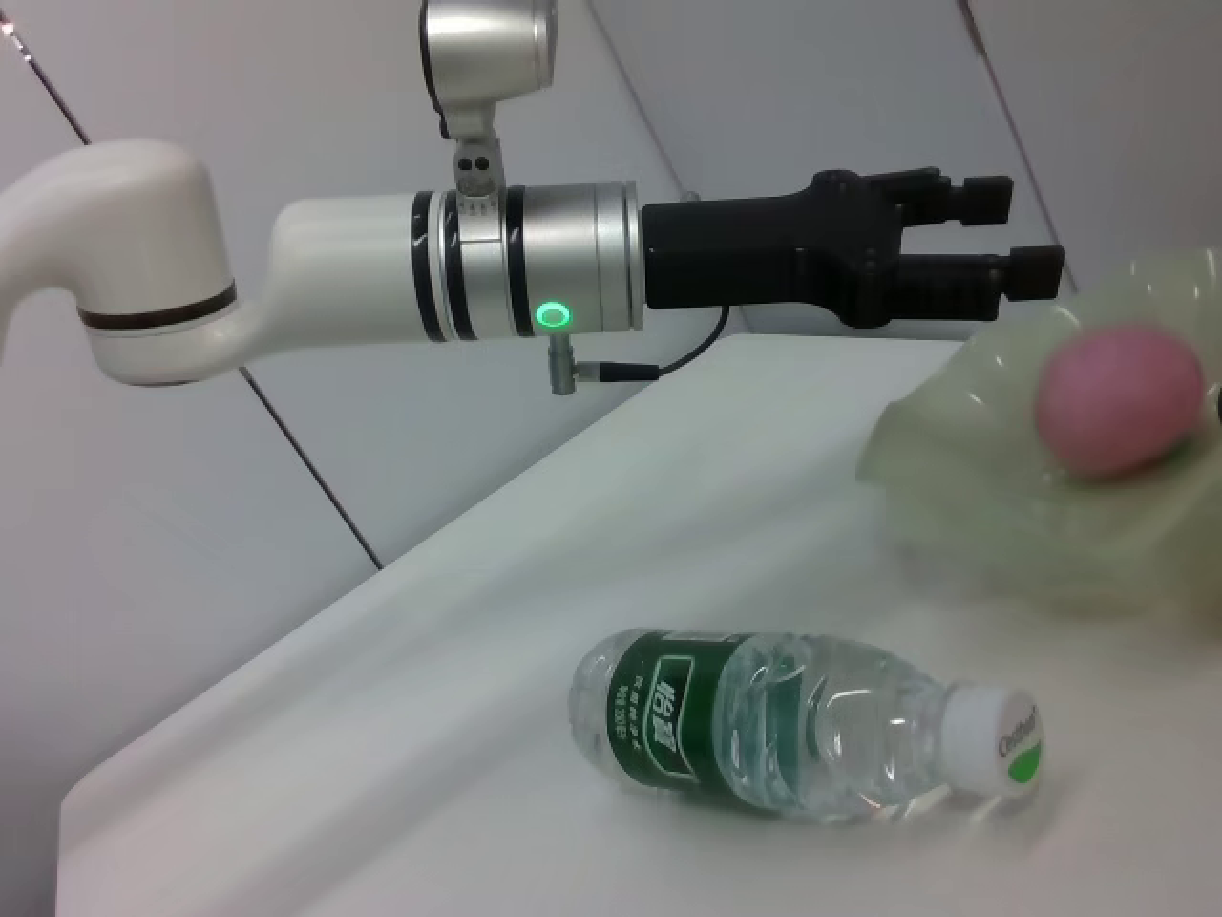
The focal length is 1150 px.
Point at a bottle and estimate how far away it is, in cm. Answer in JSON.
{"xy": [821, 726], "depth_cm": 36.9}
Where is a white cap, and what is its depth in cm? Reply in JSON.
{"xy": [990, 725], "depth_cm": 33.6}
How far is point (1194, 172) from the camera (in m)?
0.49
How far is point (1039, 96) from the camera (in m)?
0.53
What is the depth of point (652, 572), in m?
0.64
